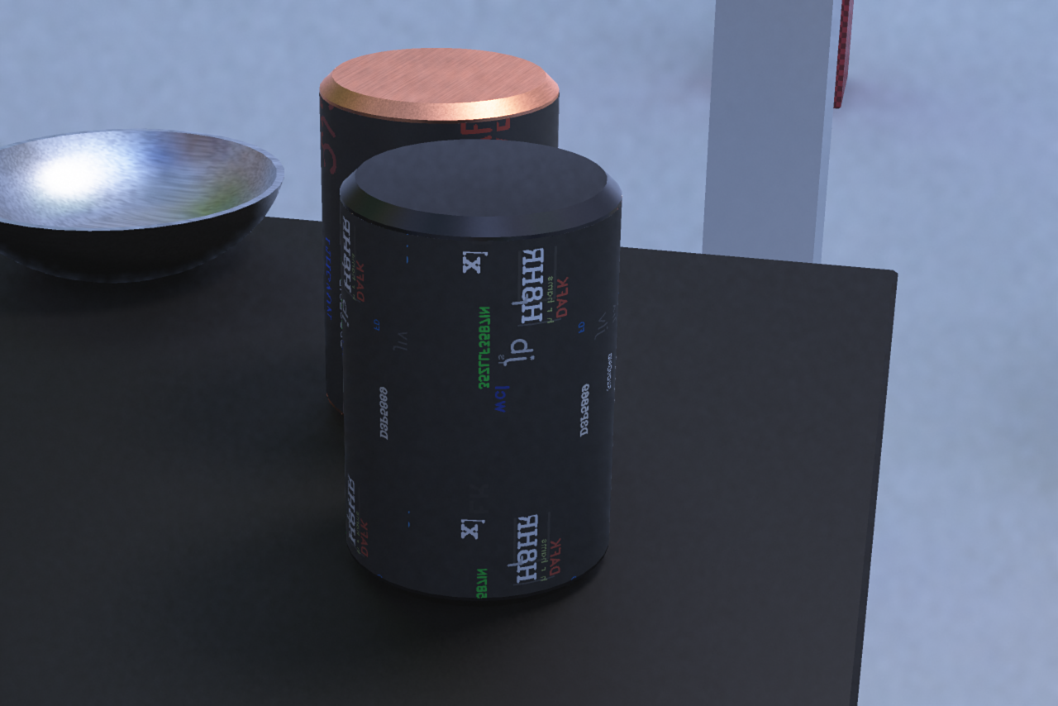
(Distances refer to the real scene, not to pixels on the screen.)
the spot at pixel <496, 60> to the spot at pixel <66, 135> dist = 254 millimetres
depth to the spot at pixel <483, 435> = 509 millimetres
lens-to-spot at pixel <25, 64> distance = 3809 millimetres
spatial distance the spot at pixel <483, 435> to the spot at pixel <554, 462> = 22 millimetres
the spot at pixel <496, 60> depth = 631 millimetres
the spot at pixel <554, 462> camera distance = 519 millimetres
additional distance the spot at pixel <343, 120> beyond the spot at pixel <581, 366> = 80 millimetres
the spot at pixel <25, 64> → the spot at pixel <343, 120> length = 3374 millimetres
